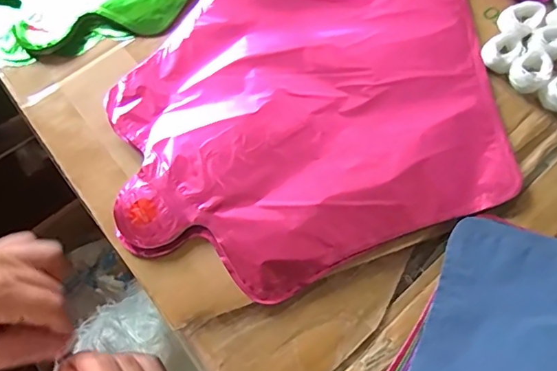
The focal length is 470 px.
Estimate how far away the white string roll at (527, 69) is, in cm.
29.5
